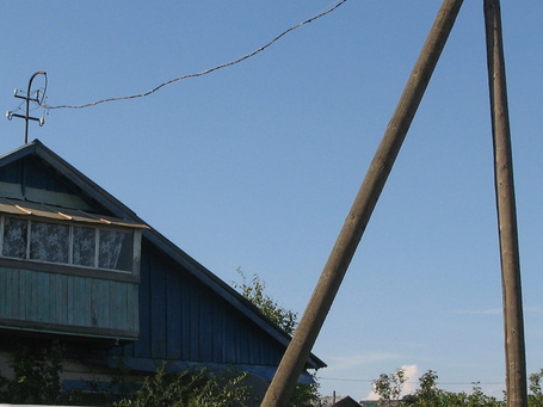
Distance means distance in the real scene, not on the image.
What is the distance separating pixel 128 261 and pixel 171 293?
5.53 ft

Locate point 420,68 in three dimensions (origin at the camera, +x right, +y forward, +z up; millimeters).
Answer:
(1472, 10192, 1334)

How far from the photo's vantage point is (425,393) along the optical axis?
62.9ft

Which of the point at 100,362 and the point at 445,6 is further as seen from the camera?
the point at 100,362

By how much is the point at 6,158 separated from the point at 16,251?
6.12 feet

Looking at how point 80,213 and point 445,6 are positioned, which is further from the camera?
point 80,213

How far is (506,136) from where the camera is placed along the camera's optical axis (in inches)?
400

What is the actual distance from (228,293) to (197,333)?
971 millimetres

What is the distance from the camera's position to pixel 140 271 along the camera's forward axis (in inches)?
654

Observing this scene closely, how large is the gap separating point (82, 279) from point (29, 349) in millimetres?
1382

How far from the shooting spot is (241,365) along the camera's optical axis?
18177 mm

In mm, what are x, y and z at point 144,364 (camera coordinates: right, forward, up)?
(-2148, 16652, -2739)

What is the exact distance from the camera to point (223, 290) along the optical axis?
18.0 metres

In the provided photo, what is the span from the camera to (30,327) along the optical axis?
1458 centimetres

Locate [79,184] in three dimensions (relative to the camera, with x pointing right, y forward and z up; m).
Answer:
(-3.28, 16.79, 0.32)

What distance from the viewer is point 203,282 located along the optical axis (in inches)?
702

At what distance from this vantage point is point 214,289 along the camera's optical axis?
58.9 ft

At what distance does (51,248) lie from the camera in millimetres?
15274

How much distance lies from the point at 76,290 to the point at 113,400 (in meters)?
1.97

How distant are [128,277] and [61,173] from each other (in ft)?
7.36
